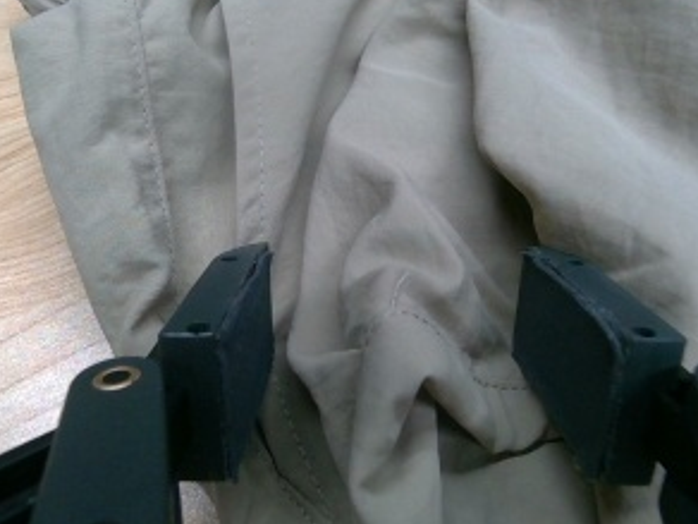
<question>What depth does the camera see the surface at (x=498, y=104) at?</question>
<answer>~4.8 inches</answer>
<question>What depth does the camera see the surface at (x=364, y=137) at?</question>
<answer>~4.7 inches</answer>
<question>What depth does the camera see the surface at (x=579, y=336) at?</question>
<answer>~3.0 inches</answer>
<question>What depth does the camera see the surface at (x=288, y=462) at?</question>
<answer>~3.4 inches</answer>
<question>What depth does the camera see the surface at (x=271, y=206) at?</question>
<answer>~4.2 inches</answer>
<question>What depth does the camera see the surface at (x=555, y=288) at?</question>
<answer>~3.3 inches</answer>
